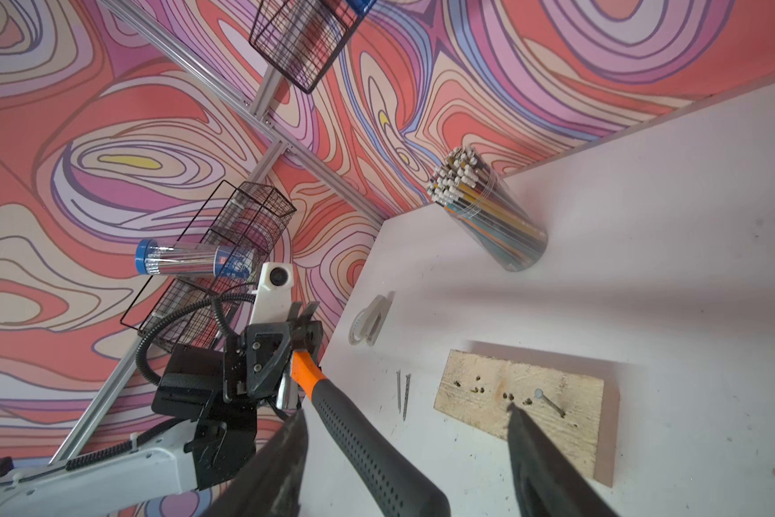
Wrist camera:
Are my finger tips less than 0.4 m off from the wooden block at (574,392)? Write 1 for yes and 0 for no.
1

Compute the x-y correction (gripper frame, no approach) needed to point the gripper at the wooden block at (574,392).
right 0.159 m / down 0.154 m

